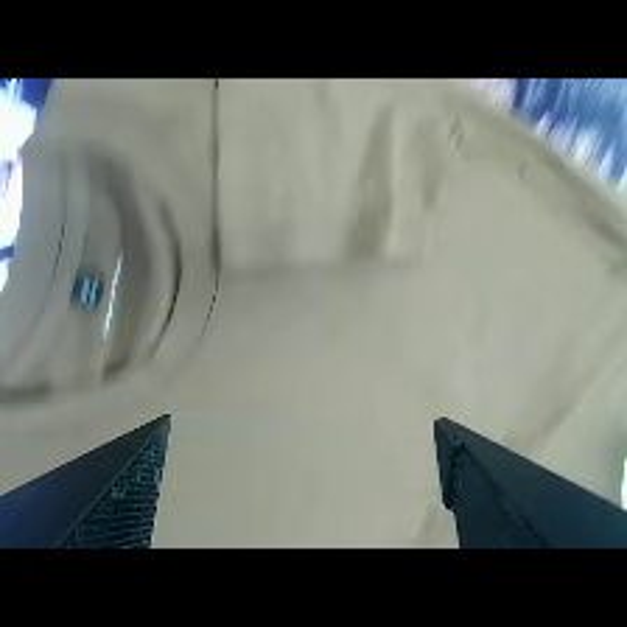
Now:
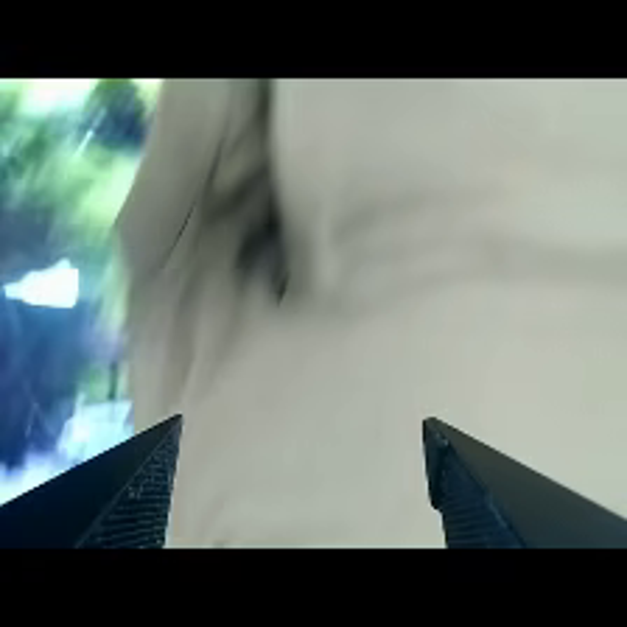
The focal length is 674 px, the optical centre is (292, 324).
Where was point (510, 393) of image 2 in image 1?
[285, 365]
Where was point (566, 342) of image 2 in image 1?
[336, 327]
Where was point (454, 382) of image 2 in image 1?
[233, 346]
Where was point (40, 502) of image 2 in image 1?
on the gripper
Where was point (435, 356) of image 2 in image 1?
[215, 318]
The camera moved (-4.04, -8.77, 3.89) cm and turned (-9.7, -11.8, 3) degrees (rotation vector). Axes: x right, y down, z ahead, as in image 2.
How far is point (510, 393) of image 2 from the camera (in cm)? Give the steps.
Match in image 1: (285, 365)
Lens distortion: small
With the camera's turn undone = (285, 365) rotated by (9.7, 11.8, -3) degrees = (425, 246)
Shift in y = 246 − 393 = -147 px
Pixels from centre = 246 − 324 = -78 px
Depth = (focal length × move down − pixels from centre × move ahead) ÷ shift = (674 × (-8.77) − (-78) × 3.89) ÷ (-147) = (-5910.98 − (-303.42)) ÷ (-147) = -5607.56 ÷ (-147) = 38.1 cm
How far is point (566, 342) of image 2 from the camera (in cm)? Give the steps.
Match in image 1: (336, 327)
Lens distortion: small
With the camera's turn undone = (336, 327) rotated by (9.7, 11.8, -3) degrees = (478, 203)
Shift in y = 203 − 342 = -139 px
Pixels from centre = 203 − 324 = -121 px
Depth = (focal length × move down − pixels from centre × move ahead) ÷ shift = (674 × (-8.77) − (-121) × 3.89) ÷ (-139) = (-5910.98 − (-470.69)) ÷ (-139) = -5440.29 ÷ (-139) = 39.1 cm
